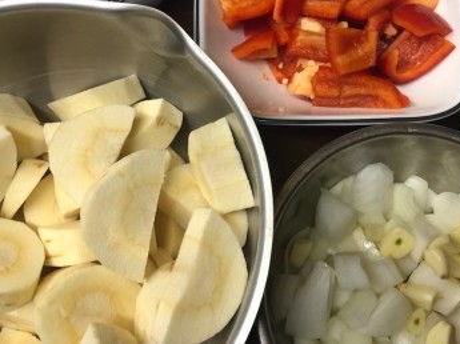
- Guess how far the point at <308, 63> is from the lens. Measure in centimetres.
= 58.1
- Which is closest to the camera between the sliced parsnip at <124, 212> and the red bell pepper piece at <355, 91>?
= sliced parsnip
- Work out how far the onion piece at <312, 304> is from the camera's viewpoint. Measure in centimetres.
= 50.0
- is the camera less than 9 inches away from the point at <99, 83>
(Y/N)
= N
